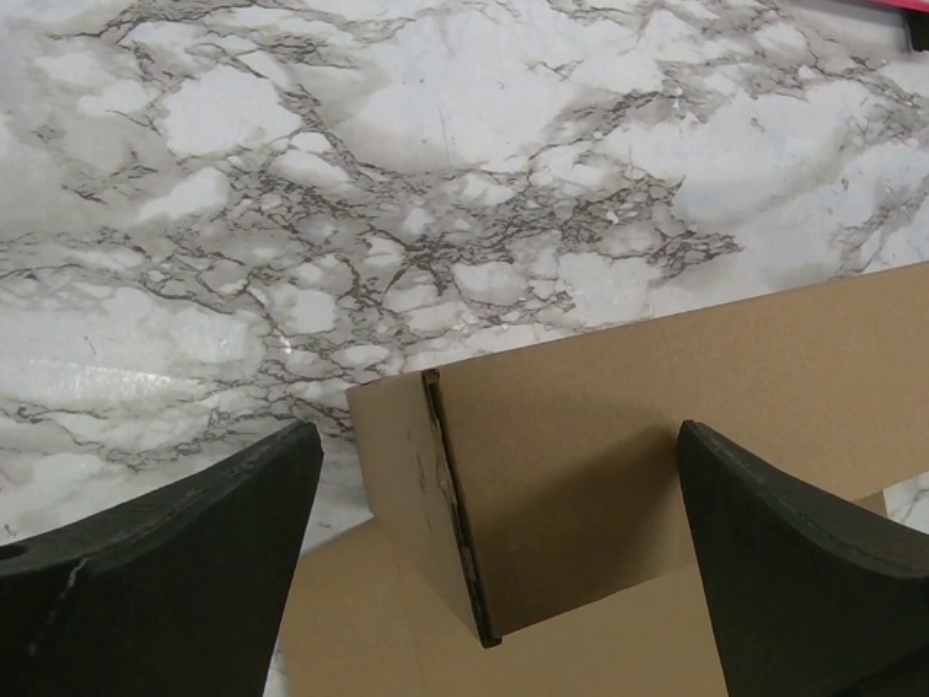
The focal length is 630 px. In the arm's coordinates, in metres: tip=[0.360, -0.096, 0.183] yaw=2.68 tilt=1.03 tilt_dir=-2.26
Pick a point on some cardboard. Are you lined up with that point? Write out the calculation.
Cardboard: at (865, 376)
Where the gripper would land if lowered straight down: (496, 435)
Error right in the image ≈ 0.103 m
Error up in the image ≈ 0.015 m
Image right, in the arm's axes = (cos(yaw), sin(yaw)) = (cos(2.68), sin(2.68)) = (-0.895, 0.445)
Image up, in the arm's axes = (-sin(yaw), cos(yaw)) = (-0.445, -0.895)
Move = error right × image right + error up × image up = 0.103 × (-0.895, 0.445) + 0.015 × (-0.445, -0.895) = (-0.099, 0.032) m
New position = tip + move = (0.360, -0.096) + (-0.099, 0.032) = (0.261, -0.064) m
Length of the move = √((-0.099)² + 0.032²) = 0.104 m
Lined up (within 0.02 m)? 0.104 ≥ 0.02, so no
